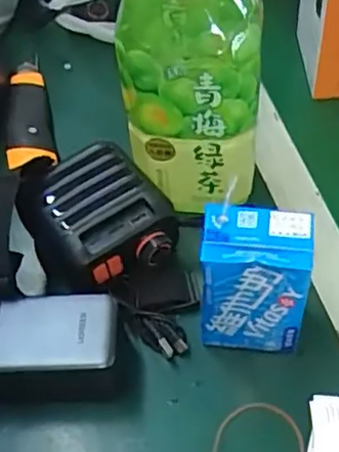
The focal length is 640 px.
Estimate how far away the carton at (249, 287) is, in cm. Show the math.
Edges: (254, 206), (255, 350)
Actual size ≈ 9.2 cm
Size in the image = √((255 − 254)² + (350 − 206)²) = 144 px
Distance = focal length × actual size / size in the image = 640 × 9.2 / 144 = 40.9 cm
